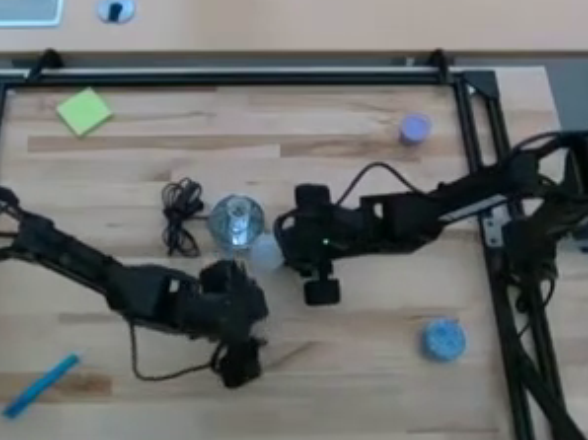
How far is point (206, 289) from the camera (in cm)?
96.8
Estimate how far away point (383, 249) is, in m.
0.840
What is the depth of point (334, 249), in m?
0.922
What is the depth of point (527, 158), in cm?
70.5
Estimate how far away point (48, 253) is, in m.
0.708
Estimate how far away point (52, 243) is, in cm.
71.3
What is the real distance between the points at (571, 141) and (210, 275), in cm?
52.5
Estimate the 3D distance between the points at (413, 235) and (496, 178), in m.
0.140
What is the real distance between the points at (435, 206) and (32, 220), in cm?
49.1
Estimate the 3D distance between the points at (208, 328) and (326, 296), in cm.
23.4
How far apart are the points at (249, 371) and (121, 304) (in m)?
0.218
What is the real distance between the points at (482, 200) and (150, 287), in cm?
41.8
